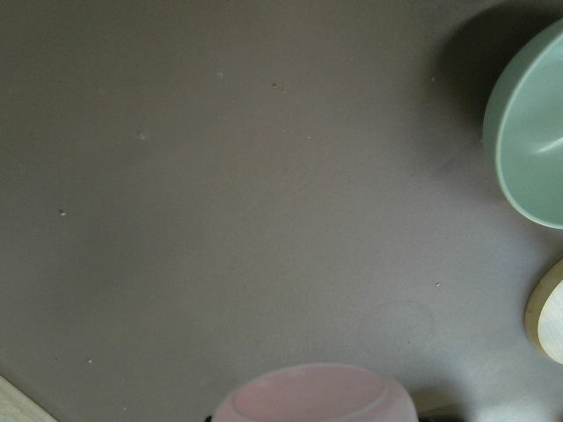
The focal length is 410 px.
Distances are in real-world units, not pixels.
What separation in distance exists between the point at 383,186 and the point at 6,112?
0.830 feet

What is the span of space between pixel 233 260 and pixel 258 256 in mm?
19

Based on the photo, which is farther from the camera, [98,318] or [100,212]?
[98,318]

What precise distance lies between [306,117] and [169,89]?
8.9cm

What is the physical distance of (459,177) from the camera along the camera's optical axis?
29.4 cm

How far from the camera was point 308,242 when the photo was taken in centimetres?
31.2

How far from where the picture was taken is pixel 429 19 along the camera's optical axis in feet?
0.803

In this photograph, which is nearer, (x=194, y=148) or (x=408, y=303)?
(x=194, y=148)

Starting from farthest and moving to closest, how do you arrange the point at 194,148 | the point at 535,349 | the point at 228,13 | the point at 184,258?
1. the point at 535,349
2. the point at 184,258
3. the point at 194,148
4. the point at 228,13

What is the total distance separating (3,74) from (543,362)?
19.72 inches

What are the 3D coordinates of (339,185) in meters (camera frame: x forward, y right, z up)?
(0.292, 0.041, 0.017)

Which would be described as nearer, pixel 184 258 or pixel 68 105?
pixel 68 105

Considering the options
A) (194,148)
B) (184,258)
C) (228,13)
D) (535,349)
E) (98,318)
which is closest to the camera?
(228,13)

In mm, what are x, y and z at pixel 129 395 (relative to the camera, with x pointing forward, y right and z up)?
(374, -141, -171)

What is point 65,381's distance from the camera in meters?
0.361

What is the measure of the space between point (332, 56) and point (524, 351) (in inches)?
12.96

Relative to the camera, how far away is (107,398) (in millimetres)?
374

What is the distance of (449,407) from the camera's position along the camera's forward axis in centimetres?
41.3

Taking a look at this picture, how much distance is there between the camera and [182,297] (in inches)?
12.91

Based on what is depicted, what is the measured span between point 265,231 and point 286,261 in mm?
32

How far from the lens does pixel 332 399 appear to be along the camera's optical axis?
130 mm

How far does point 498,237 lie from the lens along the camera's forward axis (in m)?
0.321

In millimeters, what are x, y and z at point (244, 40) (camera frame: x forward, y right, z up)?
(243, -23, 101)
